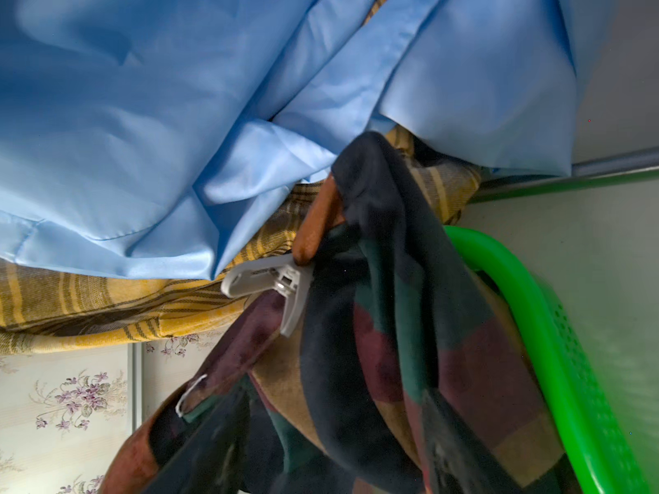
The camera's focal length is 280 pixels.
> What's the spacing between the jaw tips and the green tray at (607, 470)?
a: 7.4 inches
b: 12.0 inches
c: 4.5 inches
c
